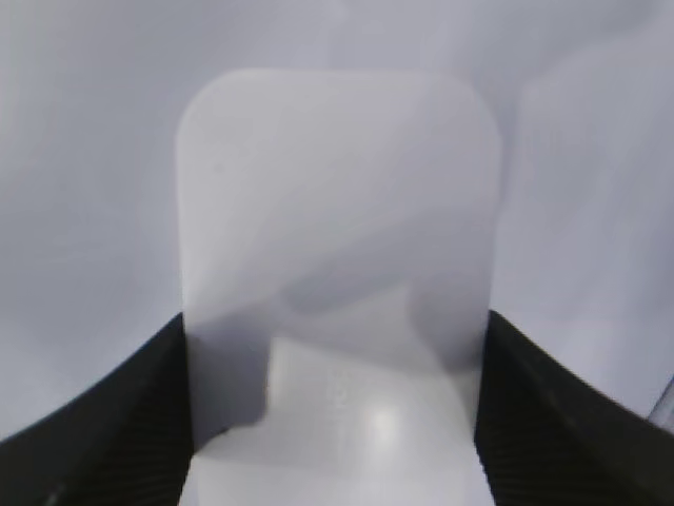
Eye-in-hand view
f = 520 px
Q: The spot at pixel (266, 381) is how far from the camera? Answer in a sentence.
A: That's 10.6 cm.
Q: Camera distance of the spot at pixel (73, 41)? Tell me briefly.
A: About 19.2 cm from the camera.
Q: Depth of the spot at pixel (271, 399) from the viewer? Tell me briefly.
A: Roughly 10.7 cm.
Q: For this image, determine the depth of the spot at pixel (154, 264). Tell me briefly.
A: Looks like 20.9 cm.
